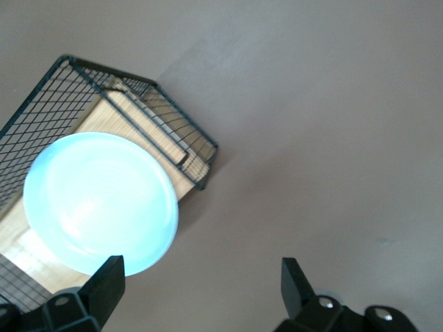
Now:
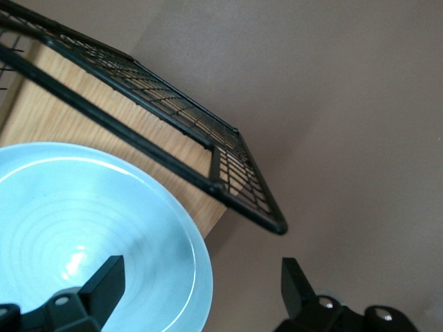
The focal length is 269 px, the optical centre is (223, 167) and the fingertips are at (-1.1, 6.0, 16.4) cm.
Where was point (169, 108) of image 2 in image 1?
[173, 127]
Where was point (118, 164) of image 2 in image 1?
[140, 151]
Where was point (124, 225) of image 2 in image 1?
[135, 184]
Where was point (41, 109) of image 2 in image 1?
[106, 115]
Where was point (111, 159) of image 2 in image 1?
[136, 148]
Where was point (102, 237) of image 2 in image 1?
[121, 188]
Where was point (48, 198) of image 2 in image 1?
[98, 162]
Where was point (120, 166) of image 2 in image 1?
[140, 152]
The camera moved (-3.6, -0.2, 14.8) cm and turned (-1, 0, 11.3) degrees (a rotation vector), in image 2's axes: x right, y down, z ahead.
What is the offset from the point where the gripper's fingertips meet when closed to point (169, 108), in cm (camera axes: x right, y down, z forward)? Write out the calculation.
Same point in image 1: (173, 127)
Lens distortion: small
Corrected for the turn = (173, 127) rotated by (1, 0, -11.3) degrees = (166, 133)
Parallax in y = 133 − 108 = 25 px
Pixels from centre = 133 − 167 = -34 px
Depth = (focal length × move down − pixels from centre × move ahead) ÷ parallax = (269 × (-0.2) − (-34) × 14.8) ÷ 25 = (-53.8 − (-503.2)) ÷ 25 = 449.4 ÷ 25 = 18.0 cm
Right of the camera = (x − centre x) × depth ÷ focal length = (169 − 223) × 18.0 ÷ 269 = -3.6 cm
Down from the camera = (y − centre y) × depth ÷ focal length = (108 − 167) × 18.0 ÷ 269 = -3.9 cm
From the fingertips = (right, down, depth) − fingertips = (-3.6, -3.9, 18.0) − (-1.1, 6.0, 16.4) = (-2.5, -9.9, 1.6) cm
Between the fingers? no
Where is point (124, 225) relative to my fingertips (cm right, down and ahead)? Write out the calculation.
Same point in image 1: (135, 184)
Lens distortion: small
Corrected for the turn = (135, 184) rotated by (1, 0, -11.3) degrees = (140, 196)
Parallax in y = 196 − 225 = -29 px
Pixels from centre = 196 − 167 = 29 px
Depth = (focal length × move down − pixels from centre × move ahead) ÷ parallax = (269 × (-0.2) − 29 × 14.8) ÷ (-29) = (-53.8 − 429.2) ÷ (-29) = -483 ÷ (-29) = 16.7 cm
Right of the camera = (x − centre x) × depth ÷ focal length = (124 − 223) × 16.7 ÷ 269 = -6.1 cm
Down from the camera = (y − centre y) × depth ÷ focal length = (225 − 167) × 16.7 ÷ 269 = 3.6 cm
From the fingertips = (right, down, depth) − fingertips = (-6.1, 3.6, 16.7) − (-1.1, 6.0, 16.4) = (-5.0, -2.4, 0.3) cm
Between the fingers? no
